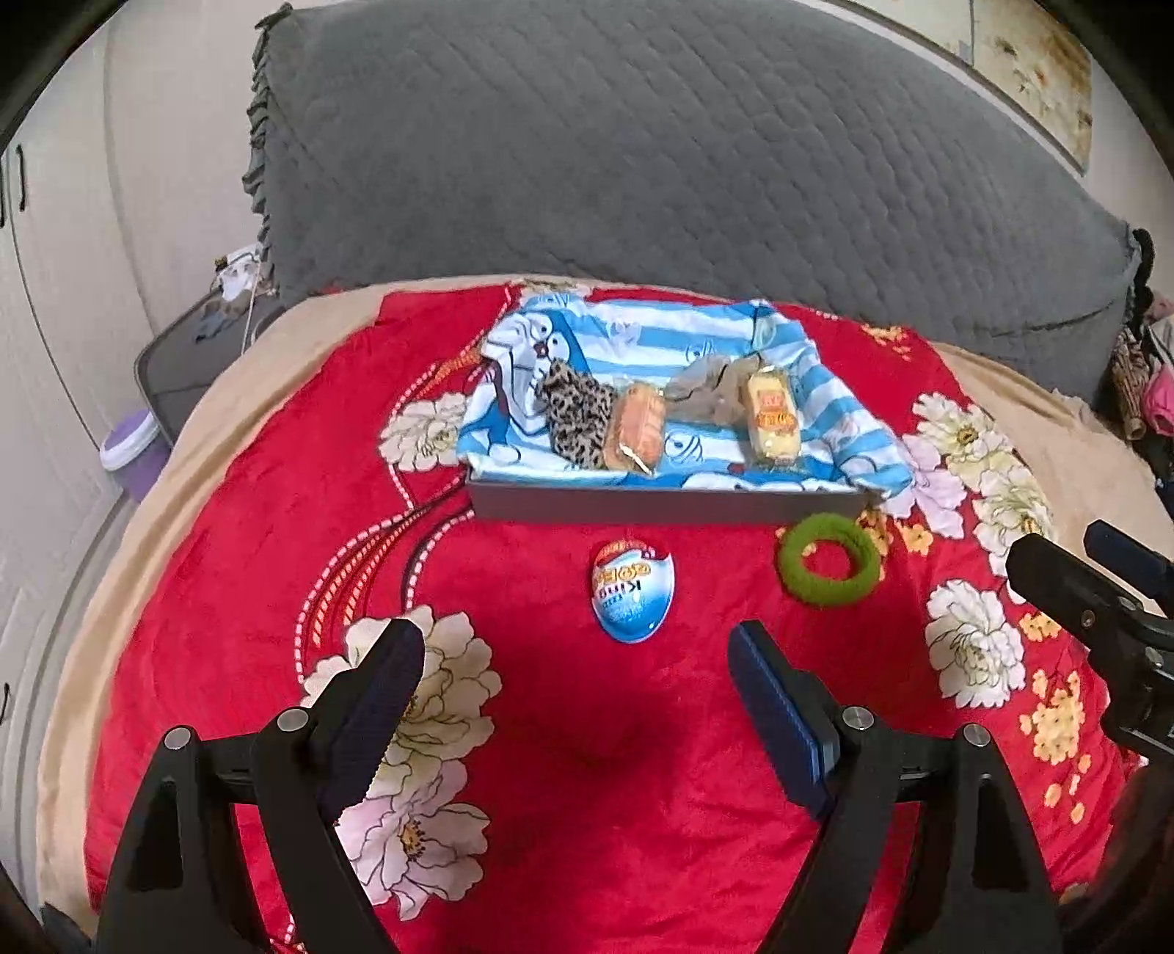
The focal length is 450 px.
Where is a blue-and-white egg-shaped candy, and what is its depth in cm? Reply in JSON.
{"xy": [633, 591], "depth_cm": 25.1}
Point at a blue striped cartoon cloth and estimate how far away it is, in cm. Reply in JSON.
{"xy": [646, 346], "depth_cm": 45.5}
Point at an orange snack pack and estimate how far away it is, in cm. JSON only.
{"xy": [637, 428], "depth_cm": 33.6}
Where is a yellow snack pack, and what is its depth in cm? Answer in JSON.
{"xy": [769, 419], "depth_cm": 33.5}
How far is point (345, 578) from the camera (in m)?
0.266
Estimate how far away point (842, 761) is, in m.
0.064
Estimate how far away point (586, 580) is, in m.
0.294
